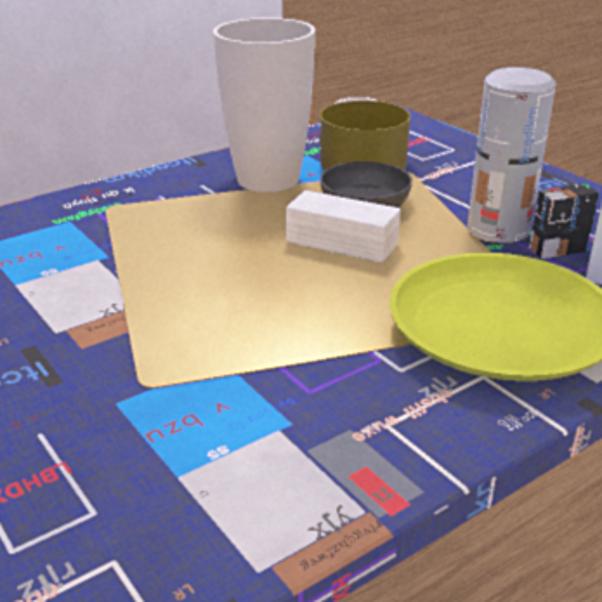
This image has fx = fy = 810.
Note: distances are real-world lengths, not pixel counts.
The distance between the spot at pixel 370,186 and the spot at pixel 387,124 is 10.4 cm.
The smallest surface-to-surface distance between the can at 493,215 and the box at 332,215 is 6.4 cm.
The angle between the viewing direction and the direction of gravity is 58 degrees.
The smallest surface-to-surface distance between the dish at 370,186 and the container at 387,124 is 0.6 cm.
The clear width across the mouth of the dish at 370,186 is 8.0 cm.
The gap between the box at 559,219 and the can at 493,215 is 0.7 cm.
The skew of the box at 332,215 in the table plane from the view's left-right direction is 26 degrees.
